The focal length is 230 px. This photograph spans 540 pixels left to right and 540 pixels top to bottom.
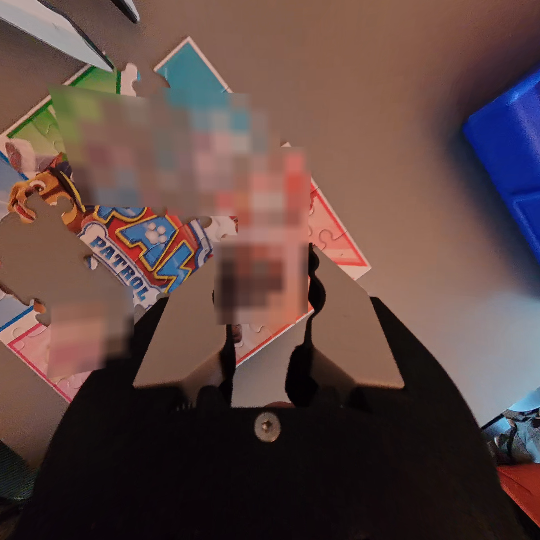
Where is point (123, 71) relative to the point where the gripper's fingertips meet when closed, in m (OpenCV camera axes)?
(-0.100, -0.120, 0.001)

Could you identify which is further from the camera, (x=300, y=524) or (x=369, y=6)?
(x=369, y=6)

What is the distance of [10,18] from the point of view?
0.108 m

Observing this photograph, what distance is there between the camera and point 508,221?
0.187 m

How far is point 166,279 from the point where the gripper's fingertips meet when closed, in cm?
8.8

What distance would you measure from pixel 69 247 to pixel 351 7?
0.264m

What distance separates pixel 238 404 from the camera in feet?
0.644

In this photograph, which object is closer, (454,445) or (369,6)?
(454,445)

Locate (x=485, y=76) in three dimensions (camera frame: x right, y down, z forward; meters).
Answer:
(0.160, -0.144, 0.169)

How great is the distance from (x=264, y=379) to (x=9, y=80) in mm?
280

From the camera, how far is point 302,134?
16.8cm

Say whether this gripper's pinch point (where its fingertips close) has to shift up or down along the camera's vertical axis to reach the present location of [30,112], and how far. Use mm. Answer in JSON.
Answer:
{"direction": "up", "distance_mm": 92}

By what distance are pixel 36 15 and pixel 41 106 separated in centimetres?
6.2

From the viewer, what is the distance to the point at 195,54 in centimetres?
15.5

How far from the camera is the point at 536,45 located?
168mm

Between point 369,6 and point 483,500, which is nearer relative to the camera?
point 483,500

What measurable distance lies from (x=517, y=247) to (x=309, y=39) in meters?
0.233

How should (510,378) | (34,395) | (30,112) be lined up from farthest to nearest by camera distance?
(510,378)
(34,395)
(30,112)

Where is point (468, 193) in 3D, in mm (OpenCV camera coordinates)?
(159, -62, 182)

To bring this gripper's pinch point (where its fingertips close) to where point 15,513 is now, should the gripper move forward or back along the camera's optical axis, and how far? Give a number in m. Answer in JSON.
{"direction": "forward", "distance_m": 0.061}

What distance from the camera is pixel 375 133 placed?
0.171 metres

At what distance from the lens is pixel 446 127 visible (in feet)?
0.567

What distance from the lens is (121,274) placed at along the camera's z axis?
174 mm

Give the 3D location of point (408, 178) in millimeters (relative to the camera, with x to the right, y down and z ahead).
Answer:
(108, -72, 177)

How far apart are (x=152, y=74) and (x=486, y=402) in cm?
38.7

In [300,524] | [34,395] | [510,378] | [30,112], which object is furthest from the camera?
[510,378]

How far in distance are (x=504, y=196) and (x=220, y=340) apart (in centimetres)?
23.5
